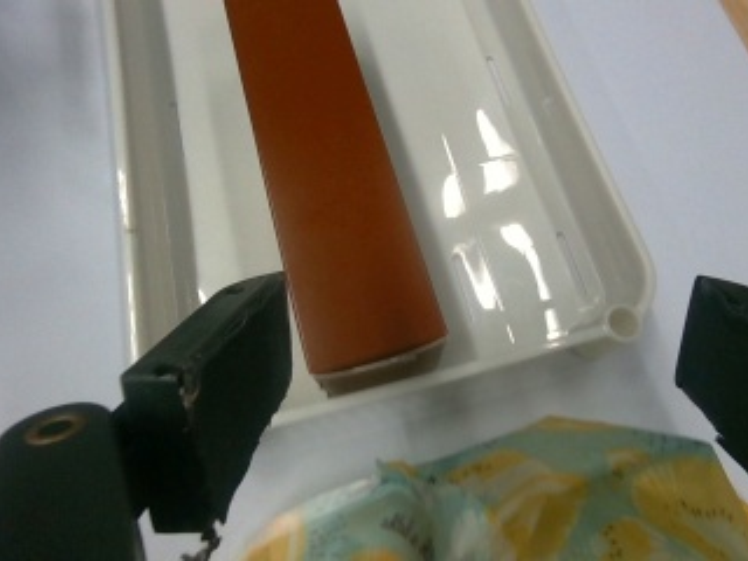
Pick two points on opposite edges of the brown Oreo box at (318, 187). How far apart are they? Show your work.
Actual span: about 4.6 cm
Edges: (269, 200), (391, 170)
Span in the image = sqrt((391 - 269)^2 + (200 - 170)^2) = 126 px
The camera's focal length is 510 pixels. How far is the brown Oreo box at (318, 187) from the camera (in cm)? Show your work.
Depth = focal length * actual span / span in the image = 510 * 4.6 / 126 = 18.6 cm
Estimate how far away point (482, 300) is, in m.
0.24
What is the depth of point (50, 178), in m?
0.24
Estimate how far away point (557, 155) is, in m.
0.26
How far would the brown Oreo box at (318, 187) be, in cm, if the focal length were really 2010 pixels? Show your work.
Depth = focal length * actual span / span in the image = 2010 * 4.6 / 126 = 73.4 cm
